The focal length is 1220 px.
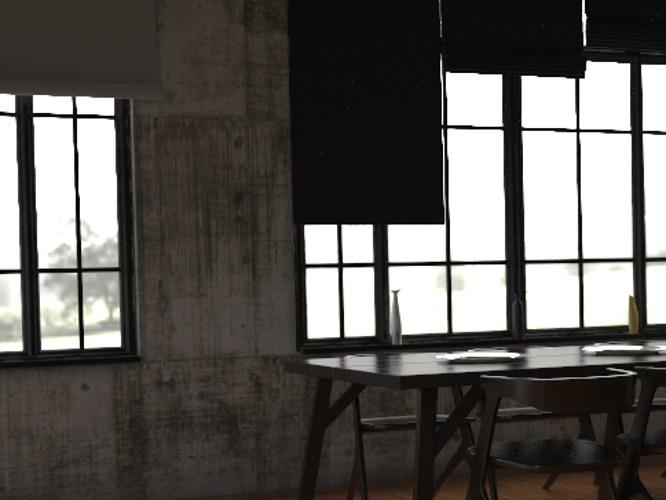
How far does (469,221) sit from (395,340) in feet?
3.76

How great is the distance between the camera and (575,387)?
5.63 m

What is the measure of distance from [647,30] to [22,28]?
16.2ft

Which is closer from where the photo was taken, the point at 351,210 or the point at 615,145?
the point at 351,210

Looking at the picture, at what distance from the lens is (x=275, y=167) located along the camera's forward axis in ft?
28.5

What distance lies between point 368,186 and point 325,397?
2164mm

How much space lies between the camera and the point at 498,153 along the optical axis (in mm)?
9526

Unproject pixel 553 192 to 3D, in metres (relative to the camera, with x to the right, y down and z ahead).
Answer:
(1.74, -0.45, 9.70)

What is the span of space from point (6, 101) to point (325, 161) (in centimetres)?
227

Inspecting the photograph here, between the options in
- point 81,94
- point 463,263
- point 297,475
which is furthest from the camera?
point 463,263

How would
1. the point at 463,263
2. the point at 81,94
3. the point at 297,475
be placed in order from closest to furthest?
the point at 81,94 < the point at 297,475 < the point at 463,263

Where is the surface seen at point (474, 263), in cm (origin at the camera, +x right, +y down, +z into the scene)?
(108, 11, 940)

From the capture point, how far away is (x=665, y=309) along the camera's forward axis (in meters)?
10.1

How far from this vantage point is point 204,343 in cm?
844

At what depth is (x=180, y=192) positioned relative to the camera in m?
8.43

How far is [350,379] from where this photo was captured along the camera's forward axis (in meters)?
6.44

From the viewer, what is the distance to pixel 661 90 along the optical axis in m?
10.1

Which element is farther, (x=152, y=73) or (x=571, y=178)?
(x=571, y=178)

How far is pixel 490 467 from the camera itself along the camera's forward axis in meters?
5.93

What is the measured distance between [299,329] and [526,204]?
215cm

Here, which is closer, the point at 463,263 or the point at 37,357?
the point at 37,357

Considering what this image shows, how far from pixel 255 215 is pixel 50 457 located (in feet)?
7.16

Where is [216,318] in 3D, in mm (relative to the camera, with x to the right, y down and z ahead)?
(-812, 481, 8487)
